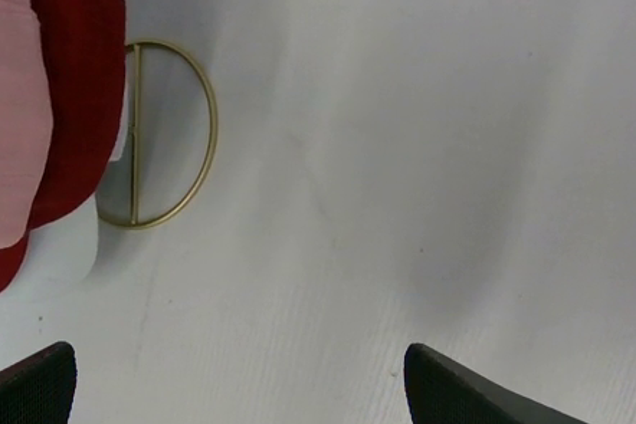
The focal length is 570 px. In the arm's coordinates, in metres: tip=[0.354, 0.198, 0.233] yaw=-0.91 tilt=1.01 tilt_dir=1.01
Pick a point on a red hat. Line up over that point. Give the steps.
Red hat: pixel (81, 9)
Going straight down, the gripper lands at: (416, 321)
Offset right in the picture: about -0.096 m
Offset up in the picture: about 0.135 m
Picture right, in the arm's axes = (cos(yaw), sin(yaw)) = (cos(-0.91), sin(-0.91)) = (0.614, -0.790)
Picture up, in the arm's axes = (-sin(yaw), cos(yaw)) = (0.790, 0.614)
Move = offset right * picture right + offset up * picture up = -0.096 * (0.614, -0.790) + 0.135 * (0.790, 0.614) = (0.048, 0.159) m
Target = tip + move = (0.354, 0.198) + (0.048, 0.159) = (0.402, 0.357) m
Length of the move = sqrt(0.048^2 + 0.159^2) = 0.166 m
Lined up before the move (within 0.02 m)? 0.166 >= 0.02, so no
